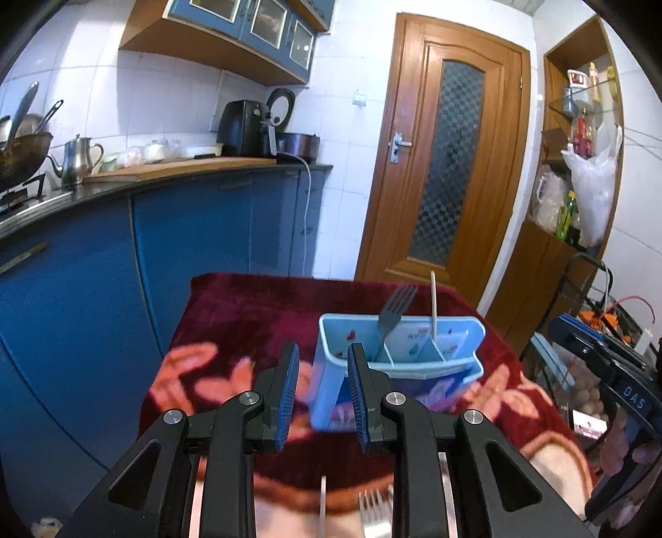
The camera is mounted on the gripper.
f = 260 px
Operator: What is the distance between the camera and the metal fork near x=391, y=317, in m? Round it.
Robot: 0.24
Operator: How long would a straight line from the point at x=226, y=127 to the point at x=298, y=206 be, in m? Round it.
Robot: 0.54
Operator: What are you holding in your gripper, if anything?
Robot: Nothing at the moment.
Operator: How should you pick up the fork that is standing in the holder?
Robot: Grip the part sticking out above the holder and lift it straight up, so the holder doesn't tip over.
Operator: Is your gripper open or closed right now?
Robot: My gripper is open, with a gap between its two black fingers.
